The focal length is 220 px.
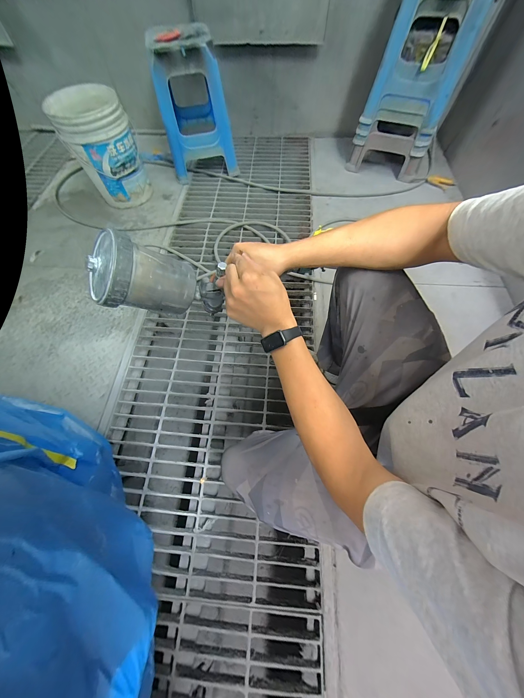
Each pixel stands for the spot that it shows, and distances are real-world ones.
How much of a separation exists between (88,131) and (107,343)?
0.85 m

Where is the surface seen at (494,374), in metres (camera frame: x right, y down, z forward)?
(0.219, 0.024, 0.208)

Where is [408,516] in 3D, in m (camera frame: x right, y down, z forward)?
(0.128, 0.147, 0.193)

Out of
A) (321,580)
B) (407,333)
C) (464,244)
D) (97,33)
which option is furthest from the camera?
(97,33)

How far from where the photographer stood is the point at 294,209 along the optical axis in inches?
46.61

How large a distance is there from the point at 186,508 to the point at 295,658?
425mm

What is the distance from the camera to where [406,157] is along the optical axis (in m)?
1.24

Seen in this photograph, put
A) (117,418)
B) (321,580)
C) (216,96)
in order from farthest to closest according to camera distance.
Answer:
(216,96) → (117,418) → (321,580)

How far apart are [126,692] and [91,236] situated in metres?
1.46

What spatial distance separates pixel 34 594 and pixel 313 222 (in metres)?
1.39

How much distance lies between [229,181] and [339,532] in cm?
153.8

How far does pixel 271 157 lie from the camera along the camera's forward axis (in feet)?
4.45

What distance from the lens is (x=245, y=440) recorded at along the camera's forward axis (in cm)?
54.8

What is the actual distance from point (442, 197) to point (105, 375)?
6.369 ft

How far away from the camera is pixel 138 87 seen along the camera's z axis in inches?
48.58

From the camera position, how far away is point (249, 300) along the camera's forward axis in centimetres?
30.6

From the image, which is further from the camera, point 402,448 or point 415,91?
point 415,91

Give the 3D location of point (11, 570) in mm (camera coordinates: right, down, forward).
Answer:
(-189, 167, 166)

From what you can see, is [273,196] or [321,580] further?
[273,196]

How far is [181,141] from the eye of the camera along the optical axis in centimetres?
107.9

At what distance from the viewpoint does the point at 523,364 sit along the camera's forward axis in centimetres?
18.8

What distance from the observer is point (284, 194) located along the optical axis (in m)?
1.22

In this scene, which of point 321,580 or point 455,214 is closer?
point 455,214
